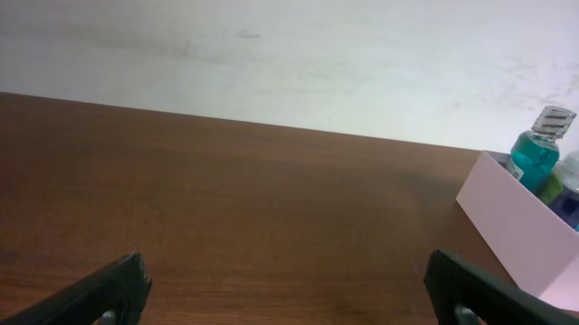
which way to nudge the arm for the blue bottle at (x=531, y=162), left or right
Right
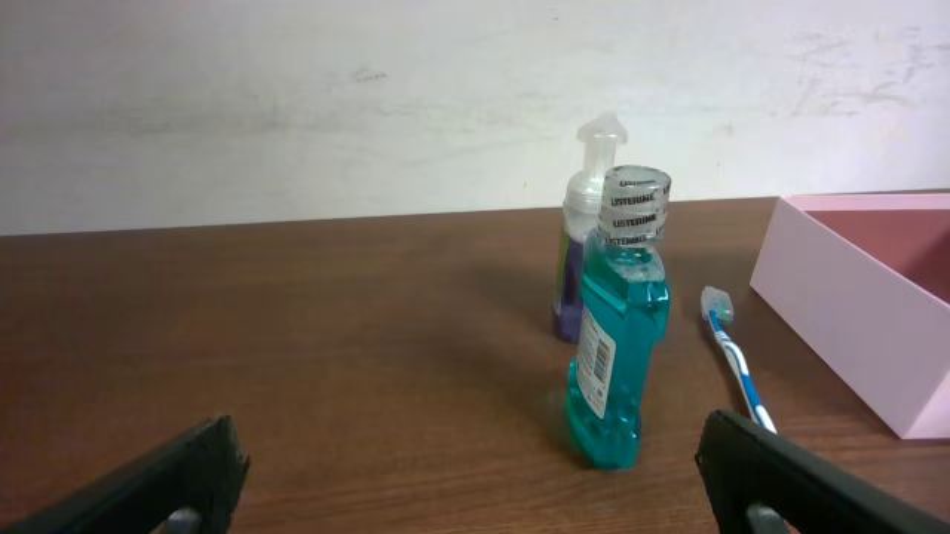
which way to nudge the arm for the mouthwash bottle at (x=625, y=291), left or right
Right
